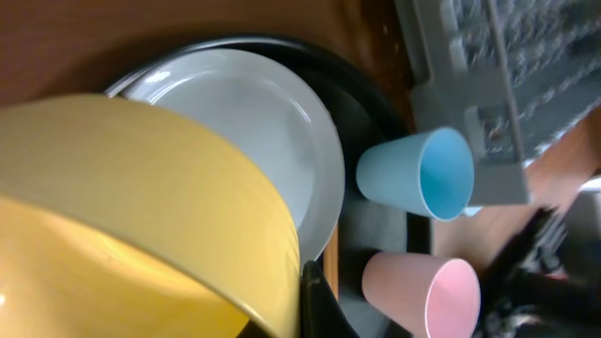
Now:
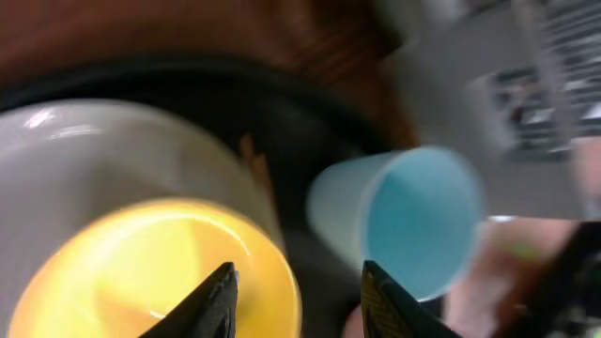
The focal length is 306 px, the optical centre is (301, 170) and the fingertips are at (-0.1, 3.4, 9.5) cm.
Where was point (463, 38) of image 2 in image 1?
[466, 82]
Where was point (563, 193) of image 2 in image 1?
[513, 187]
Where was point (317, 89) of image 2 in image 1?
[371, 86]
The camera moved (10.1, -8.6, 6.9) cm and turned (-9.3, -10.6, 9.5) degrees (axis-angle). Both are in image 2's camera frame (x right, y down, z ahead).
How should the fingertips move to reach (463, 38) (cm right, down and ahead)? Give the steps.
Same point in image 1: (466, 82)
Lens distortion: small
Corrected for the turn = (466, 82) rotated by (9.3, 10.6, -9.5) degrees = (539, -29)
Shift in x = 539 − 463 = 76 px
Pixels from centre = 539 − 301 = 238 px
Depth = (focal length × move right − pixels from centre × move ahead) ÷ shift = (306 × 10.1 − 238 × 6.9) ÷ 76 = (3090.6 − 1642.2) ÷ 76 = 1448.4 ÷ 76 = 19.1 cm
Right of the camera ≈ 10.2 cm
Down from the camera ≈ -8.4 cm
From the fingertips = (right, down, depth) − fingertips = (10.2, -8.4, 19.1) − (-0.1, 3.4, 9.5) = (10.3, -11.8, 9.6) cm
Between the fingers? no
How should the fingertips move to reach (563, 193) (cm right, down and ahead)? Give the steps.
Same point in image 1: (513, 187)
Lens distortion: small
Corrected for the turn = (513, 187) rotated by (9.3, 10.6, -9.5) degrees = (610, 89)
Shift in y = 89 − 193 = -104 px
Pixels from centre = 89 − 170 = -81 px
Depth = (focal length × move down − pixels from centre × move ahead) ÷ shift = (306 × (-8.6) − (-81) × 6.9) ÷ (-104) = (-2631.6 − (-558.9)) ÷ (-104) = -2072.7 ÷ (-104) = 19.9 cm
Right of the camera ≈ 17.3 cm
Down from the camera ≈ 1.5 cm
From the fingertips = (right, down, depth) − fingertips = (17.3, 1.5, 19.9) − (-0.1, 3.4, 9.5) = (17.4, -1.9, 10.4) cm
Between the fingers? no
